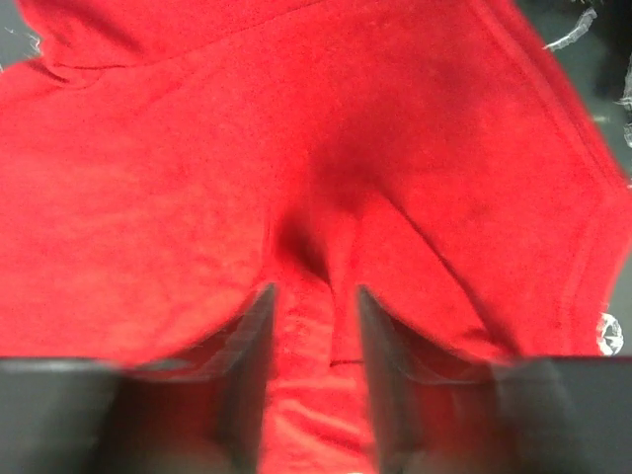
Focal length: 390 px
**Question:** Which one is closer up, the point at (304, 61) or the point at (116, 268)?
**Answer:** point at (304, 61)

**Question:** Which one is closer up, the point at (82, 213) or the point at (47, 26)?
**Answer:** point at (47, 26)

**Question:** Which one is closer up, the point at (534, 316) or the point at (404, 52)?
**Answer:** point at (404, 52)

